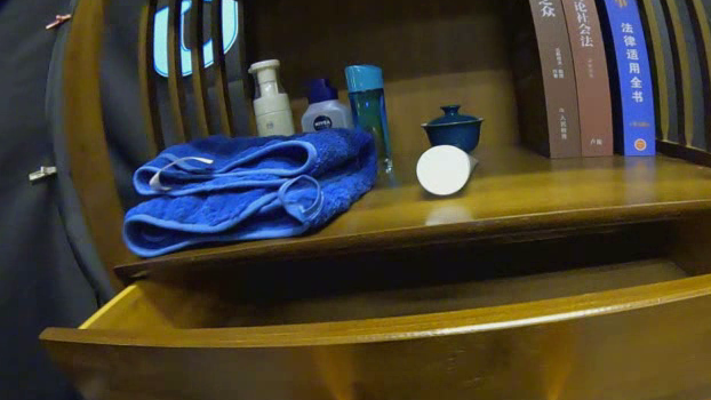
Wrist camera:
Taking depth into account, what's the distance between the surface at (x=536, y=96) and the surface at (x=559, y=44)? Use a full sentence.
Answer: Taking depth into account, the surface at (x=536, y=96) and the surface at (x=559, y=44) are 3.1 inches apart.
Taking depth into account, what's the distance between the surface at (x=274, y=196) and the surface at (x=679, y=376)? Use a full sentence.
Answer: Taking depth into account, the surface at (x=274, y=196) and the surface at (x=679, y=376) are 9.8 inches apart.
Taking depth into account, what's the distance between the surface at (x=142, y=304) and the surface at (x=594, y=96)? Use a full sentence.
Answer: Taking depth into account, the surface at (x=142, y=304) and the surface at (x=594, y=96) are 18.7 inches apart.
